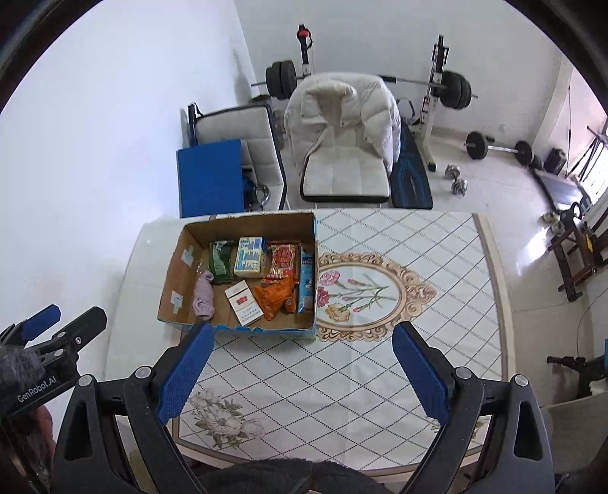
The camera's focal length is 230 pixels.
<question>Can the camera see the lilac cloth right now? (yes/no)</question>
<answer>yes</answer>
